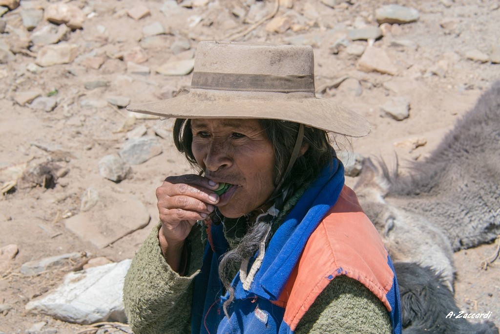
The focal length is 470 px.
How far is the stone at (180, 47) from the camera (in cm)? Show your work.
Edges: (170, 49), (190, 42)
True size ~ 30.5 cm
Size in the image = sqrt((190 - 170)**2 + (49 - 42)**2) = 21 px
Distance from the camera = focal length * true size / size in the image = 470 * 30.5 / 21 = 682.6 cm
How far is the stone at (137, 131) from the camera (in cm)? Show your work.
Edges: (127, 139), (146, 126)
True size ~ 25.4 cm
Size in the image = sqrt((146 - 127)**2 + (139 - 126)**2) = 23 px
Distance from the camera = focal length * true size / size in the image = 470 * 25.4 / 23 = 519.0 cm
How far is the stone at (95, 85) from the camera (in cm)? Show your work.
Edges: (84, 86), (109, 82)
True size ~ 32.5 cm
Size in the image = sqrt((109 - 84)**2 + (86 - 82)**2) = 25 px
Distance from the camera = focal length * true size / size in the image = 470 * 32.5 / 25 = 611.0 cm
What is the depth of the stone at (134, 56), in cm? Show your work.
Edges: (123, 57), (147, 57)
True size ~ 34.5 cm
Size in the image = 147 - 123 = 24 px
Distance from the camera = focal length * true size / size in the image = 470 * 34.5 / 24 = 675.6 cm
